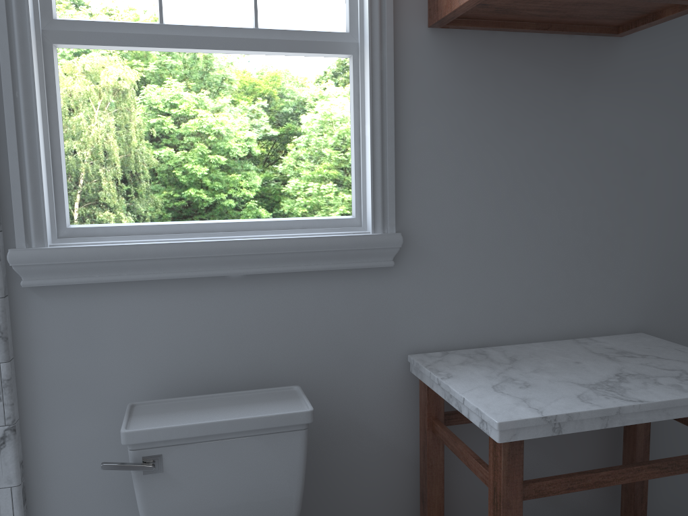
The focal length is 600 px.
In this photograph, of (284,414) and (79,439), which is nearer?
(284,414)

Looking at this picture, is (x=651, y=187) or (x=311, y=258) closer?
(x=311, y=258)

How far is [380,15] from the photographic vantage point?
164 centimetres

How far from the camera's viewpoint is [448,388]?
150 cm

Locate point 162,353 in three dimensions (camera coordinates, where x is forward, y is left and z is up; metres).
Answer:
(1.61, 0.49, -0.26)

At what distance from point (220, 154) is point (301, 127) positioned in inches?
78.0

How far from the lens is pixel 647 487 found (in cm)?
195

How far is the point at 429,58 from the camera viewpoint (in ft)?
5.61

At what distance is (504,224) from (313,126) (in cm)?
1259

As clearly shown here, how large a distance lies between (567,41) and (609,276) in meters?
0.75

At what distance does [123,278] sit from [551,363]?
1180 mm

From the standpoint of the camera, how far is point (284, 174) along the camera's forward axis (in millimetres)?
13899

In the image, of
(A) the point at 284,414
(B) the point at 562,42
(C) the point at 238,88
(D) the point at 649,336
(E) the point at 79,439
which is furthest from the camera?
(C) the point at 238,88

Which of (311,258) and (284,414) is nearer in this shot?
(284,414)

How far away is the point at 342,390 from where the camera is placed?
5.76 ft

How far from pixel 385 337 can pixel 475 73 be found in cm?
82

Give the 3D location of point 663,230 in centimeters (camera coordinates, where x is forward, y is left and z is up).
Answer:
(198, -106, 9)

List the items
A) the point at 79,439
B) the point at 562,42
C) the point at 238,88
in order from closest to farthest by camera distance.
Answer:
the point at 79,439
the point at 562,42
the point at 238,88

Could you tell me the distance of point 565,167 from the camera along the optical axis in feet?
6.10

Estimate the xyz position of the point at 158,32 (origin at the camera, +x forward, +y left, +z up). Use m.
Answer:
(1.59, 0.49, 0.60)

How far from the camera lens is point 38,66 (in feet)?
4.86

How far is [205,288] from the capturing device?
162cm

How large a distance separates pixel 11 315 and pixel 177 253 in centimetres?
44
